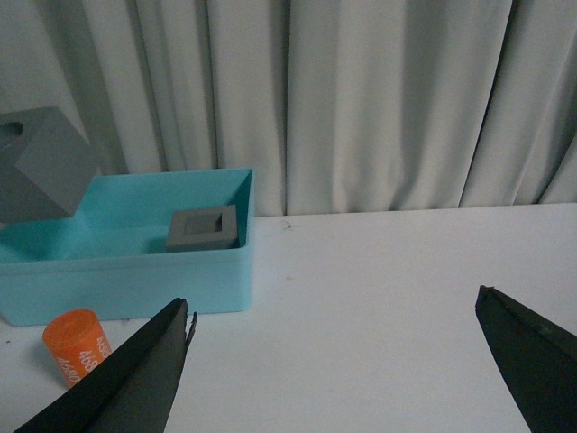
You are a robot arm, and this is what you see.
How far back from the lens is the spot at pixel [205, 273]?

Somewhere near 41.3 cm.

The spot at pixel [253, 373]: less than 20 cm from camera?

no

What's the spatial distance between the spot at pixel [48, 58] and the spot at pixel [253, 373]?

Roughly 51.0 cm.

